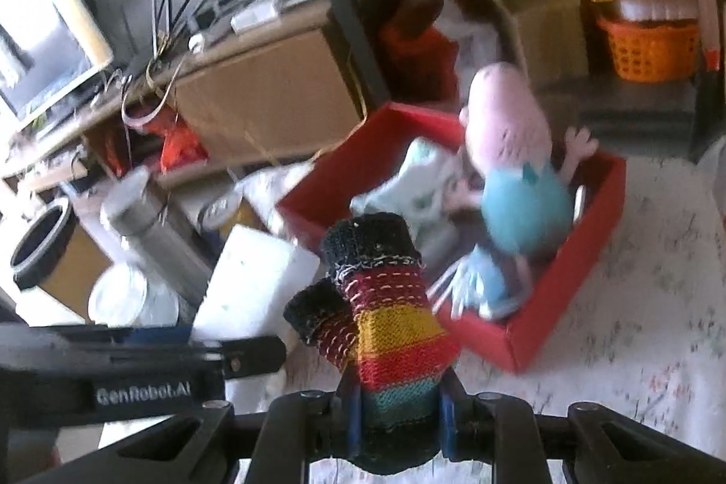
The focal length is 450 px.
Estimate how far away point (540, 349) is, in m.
0.321
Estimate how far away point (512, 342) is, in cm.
27.3
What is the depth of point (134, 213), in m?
0.318
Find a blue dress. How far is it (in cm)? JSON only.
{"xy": [527, 207], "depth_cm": 31.5}
